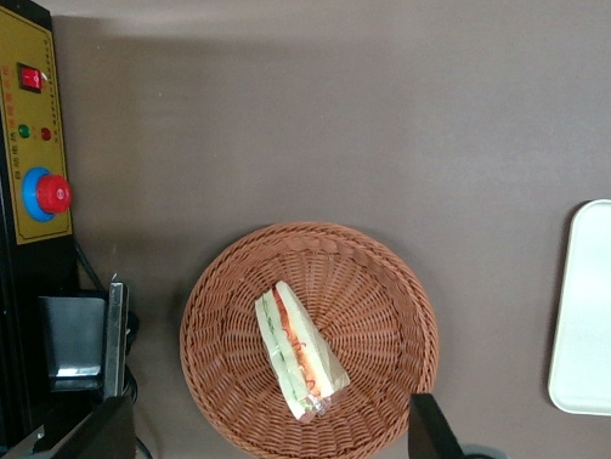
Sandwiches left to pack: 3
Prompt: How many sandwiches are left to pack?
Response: There are 3 sandwiches left to pack.

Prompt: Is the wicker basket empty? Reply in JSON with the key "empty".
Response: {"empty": false}

Prompt: Nearer to camera: the surface at (16,234), or the surface at (248,89)?
Response: The surface at (16,234).

Prompt: Does the surface at (18,391) fall at a range of less than 0.2 metres from the camera?
Response: No.

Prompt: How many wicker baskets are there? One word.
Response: One

Prompt: How far away does the surface at (208,390) sit from the point where this was shot, in m?
Response: 0.56 metres.

Prompt: Need depth of the sandwich @ (301,353) from the camera. (in m)
Response: 0.49 metres.

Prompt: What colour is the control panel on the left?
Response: The control panel is gold-yellow.

